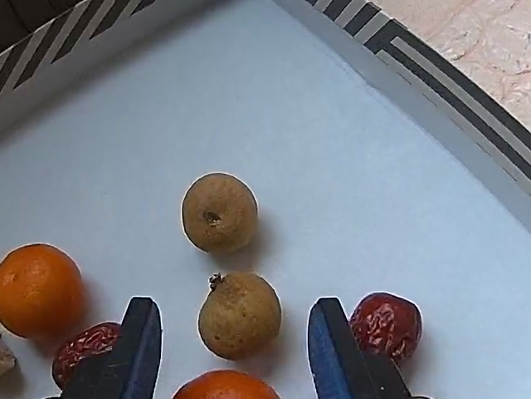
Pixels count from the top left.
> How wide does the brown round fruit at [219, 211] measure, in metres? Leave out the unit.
0.023
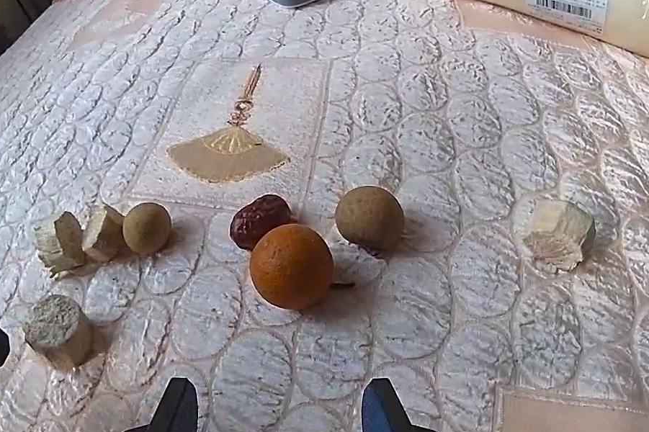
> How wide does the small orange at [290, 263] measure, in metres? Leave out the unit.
0.031
